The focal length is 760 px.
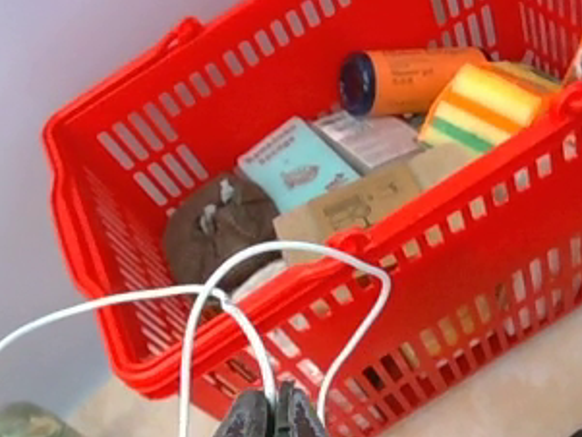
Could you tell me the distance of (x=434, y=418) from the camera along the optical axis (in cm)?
59.0

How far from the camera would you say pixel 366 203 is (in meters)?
0.549

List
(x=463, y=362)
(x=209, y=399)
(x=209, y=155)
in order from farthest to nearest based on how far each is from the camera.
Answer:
(x=209, y=155) > (x=463, y=362) > (x=209, y=399)

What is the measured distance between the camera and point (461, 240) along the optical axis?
1.512ft

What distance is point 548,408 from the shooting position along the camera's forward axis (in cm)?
55.8

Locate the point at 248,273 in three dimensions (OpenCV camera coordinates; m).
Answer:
(-0.034, 0.045, 0.607)

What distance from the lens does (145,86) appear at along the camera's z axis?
64.1cm

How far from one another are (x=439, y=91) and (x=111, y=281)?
1.125 ft

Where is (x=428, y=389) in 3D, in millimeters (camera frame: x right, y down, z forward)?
(107, 133, 578)

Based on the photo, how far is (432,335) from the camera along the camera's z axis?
20.73 inches

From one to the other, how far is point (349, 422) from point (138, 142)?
300 mm

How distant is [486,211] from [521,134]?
52 millimetres

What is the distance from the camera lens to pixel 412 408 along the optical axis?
0.584m

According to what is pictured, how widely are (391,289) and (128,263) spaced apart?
20.4cm

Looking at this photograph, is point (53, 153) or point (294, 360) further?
point (53, 153)

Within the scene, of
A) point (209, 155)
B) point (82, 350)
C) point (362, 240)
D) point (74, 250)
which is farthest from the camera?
point (82, 350)

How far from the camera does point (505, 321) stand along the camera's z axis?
0.557 metres

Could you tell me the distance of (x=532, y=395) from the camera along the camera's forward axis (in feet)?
1.871

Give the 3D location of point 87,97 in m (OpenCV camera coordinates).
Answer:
(-0.165, -0.097, 0.631)

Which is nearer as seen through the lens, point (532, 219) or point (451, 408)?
point (532, 219)

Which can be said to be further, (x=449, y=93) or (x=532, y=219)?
(x=449, y=93)

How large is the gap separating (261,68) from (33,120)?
20.1 cm

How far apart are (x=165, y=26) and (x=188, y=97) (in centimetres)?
8.1
